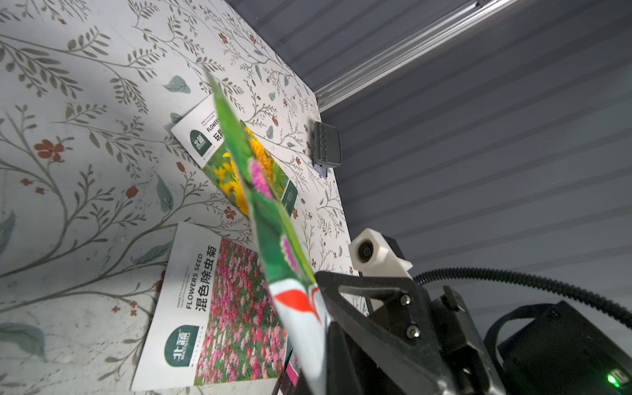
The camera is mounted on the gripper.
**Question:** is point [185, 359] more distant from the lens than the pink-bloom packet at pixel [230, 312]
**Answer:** no

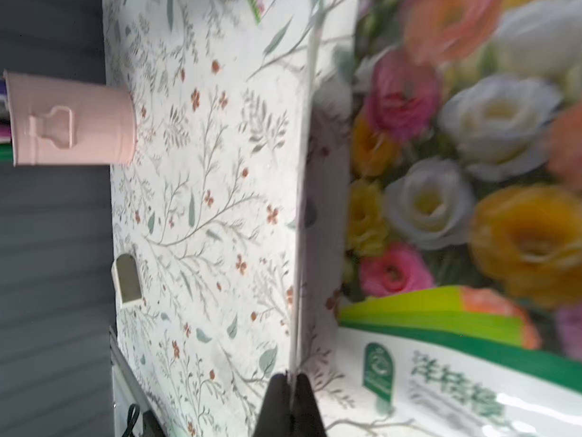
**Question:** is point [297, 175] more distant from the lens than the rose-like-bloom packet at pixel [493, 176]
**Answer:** yes

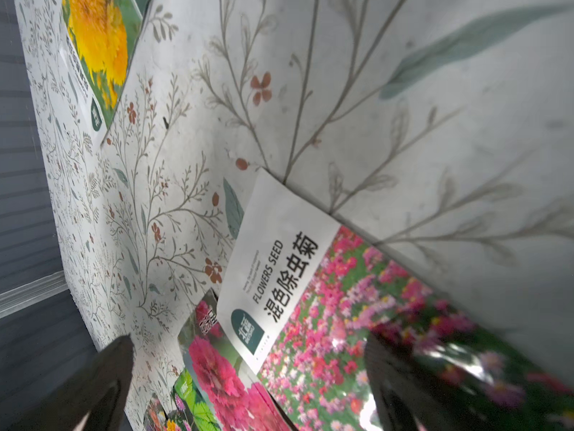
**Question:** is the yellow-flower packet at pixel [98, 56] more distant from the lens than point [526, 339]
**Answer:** yes

